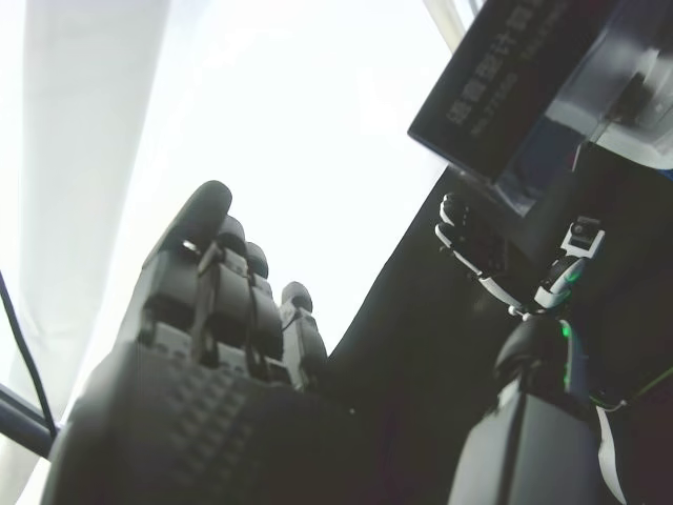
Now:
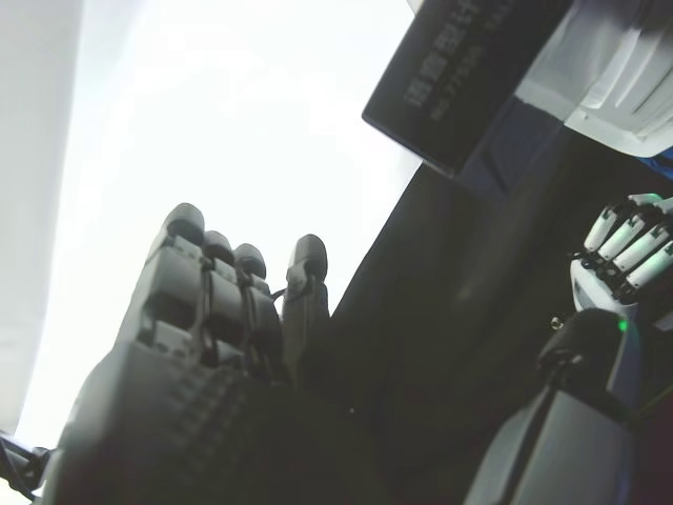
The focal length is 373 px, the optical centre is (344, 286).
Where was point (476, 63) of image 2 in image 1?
[512, 88]
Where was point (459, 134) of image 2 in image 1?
[495, 148]
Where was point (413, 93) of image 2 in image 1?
[455, 112]
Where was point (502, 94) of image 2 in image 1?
[534, 113]
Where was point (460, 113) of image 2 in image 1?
[496, 130]
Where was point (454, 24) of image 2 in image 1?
[493, 54]
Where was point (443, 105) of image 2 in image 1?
[481, 124]
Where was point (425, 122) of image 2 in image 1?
[465, 138]
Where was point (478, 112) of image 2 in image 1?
[513, 129]
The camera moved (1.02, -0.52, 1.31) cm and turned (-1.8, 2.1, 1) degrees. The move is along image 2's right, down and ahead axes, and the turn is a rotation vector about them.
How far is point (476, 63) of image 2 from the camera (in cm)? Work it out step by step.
Same point in image 1: (512, 88)
Lens distortion: too large to triangulate
Depth ≈ 8.6 cm
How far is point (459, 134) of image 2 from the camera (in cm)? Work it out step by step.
Same point in image 1: (495, 148)
Lens distortion: small
With the camera's turn undone = (495, 148) rotated by (1.8, -2.1, -1) degrees = (479, 134)
Disparity in x = 479 - 459 = 20 px
Pixels from centre = 479 - 344 = 135 px
Depth = (focal length · move right - pixels from centre · move ahead) / disparity = (373 · 1.02 - 135 · 1.31) / 20 = (380.46 - 176.85) / 20 = 203.61 / 20 = 10.2 cm
